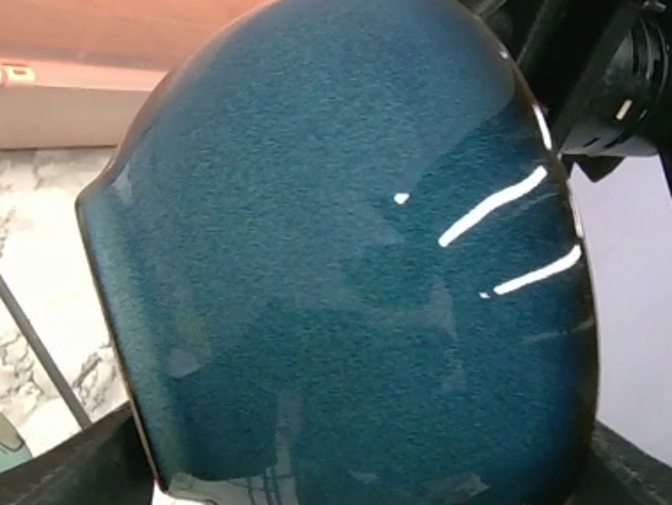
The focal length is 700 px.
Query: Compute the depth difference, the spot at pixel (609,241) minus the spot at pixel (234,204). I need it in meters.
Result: 0.624
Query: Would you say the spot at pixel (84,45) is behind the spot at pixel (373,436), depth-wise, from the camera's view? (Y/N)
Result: Y
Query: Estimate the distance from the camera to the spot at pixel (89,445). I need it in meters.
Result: 0.116
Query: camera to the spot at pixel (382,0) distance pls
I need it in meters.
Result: 0.113
